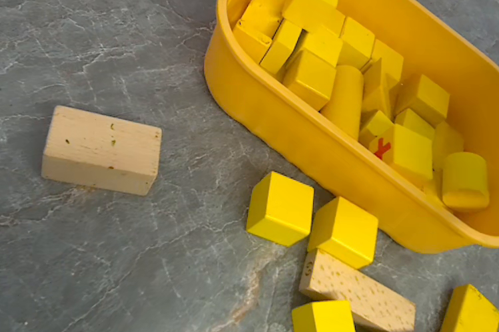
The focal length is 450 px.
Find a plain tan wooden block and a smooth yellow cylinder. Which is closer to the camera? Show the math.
Plain tan wooden block: at (101, 152), depth: about 24.1 cm
Smooth yellow cylinder: at (341, 108), depth: about 32.7 cm
Comparison: 24.1 < 32.7
Closer: plain tan wooden block
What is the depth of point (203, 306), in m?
0.254
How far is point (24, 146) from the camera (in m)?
0.257
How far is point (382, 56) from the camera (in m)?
0.365
